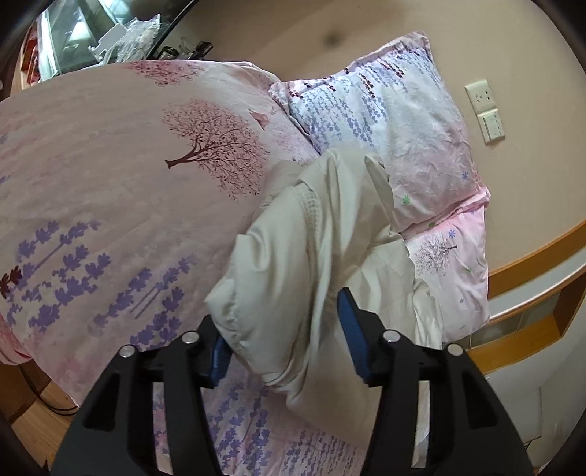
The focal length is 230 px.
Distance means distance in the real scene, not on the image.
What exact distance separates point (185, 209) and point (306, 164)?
251mm

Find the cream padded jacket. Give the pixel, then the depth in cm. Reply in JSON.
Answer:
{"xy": [315, 256], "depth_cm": 11.1}

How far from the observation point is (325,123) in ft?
1.262

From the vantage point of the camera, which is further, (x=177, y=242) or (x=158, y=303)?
(x=177, y=242)

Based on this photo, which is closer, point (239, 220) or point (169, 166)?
point (169, 166)

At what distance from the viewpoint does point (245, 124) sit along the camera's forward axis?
0.828 feet

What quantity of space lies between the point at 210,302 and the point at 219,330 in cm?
1.2

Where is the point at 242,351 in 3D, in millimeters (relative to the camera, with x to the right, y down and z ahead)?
(-21, 47, 84)

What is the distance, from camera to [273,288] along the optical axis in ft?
0.284

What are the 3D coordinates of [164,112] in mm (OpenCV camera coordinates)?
(-113, -112, 151)

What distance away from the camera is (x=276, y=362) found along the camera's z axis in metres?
0.091

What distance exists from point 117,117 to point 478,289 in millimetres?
862

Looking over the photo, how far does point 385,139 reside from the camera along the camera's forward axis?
393mm

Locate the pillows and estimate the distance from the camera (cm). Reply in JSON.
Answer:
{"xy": [395, 121], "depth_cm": 38.2}

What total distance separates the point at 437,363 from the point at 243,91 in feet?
1.215

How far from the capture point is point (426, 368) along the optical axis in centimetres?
6.1

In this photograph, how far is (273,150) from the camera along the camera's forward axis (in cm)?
28.7

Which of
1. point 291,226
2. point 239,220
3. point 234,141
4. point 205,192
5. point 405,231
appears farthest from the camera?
point 405,231

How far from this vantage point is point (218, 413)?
0.335ft
